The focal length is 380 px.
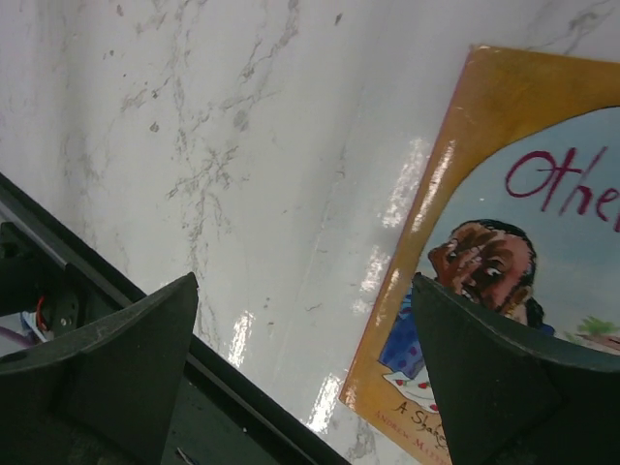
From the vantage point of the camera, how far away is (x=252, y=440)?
27.3 cm

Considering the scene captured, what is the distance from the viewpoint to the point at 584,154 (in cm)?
14.6

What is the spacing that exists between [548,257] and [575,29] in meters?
0.091

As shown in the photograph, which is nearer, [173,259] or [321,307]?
[321,307]

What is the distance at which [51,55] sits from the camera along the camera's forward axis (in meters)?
0.376

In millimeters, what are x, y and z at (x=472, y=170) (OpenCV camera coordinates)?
(74, -28, 171)

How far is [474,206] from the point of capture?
0.171 m

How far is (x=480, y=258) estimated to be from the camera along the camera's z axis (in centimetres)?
17.0

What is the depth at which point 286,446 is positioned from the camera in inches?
10.22

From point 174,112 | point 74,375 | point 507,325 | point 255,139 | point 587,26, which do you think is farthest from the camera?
point 174,112

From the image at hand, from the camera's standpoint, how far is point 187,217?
0.288m

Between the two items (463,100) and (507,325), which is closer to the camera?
(507,325)

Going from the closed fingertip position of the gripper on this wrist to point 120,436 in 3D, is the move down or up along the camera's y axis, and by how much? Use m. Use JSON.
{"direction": "down", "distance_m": 0.027}

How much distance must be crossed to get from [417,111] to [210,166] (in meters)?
0.148

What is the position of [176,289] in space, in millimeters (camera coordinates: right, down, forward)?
(-44, 19, 128)

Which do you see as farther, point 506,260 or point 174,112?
point 174,112

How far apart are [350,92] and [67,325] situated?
14.94 inches

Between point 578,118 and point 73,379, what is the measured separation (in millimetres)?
182

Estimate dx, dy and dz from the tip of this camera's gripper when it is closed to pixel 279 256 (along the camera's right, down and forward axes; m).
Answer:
(-0.016, -0.006, 0.093)

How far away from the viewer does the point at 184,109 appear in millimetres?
276

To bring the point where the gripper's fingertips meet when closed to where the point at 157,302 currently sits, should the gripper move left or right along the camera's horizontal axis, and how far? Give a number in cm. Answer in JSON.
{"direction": "left", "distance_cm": 4.3}

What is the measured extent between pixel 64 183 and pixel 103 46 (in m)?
0.150

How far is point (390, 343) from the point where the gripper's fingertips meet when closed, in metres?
0.079

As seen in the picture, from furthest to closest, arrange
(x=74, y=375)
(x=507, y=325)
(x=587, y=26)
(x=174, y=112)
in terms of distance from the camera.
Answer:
1. (x=174, y=112)
2. (x=587, y=26)
3. (x=507, y=325)
4. (x=74, y=375)

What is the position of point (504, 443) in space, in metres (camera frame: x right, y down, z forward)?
(0.042, 0.045, 0.081)

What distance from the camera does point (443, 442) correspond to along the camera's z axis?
0.188 meters

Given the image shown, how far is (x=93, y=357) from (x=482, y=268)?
15.4 cm
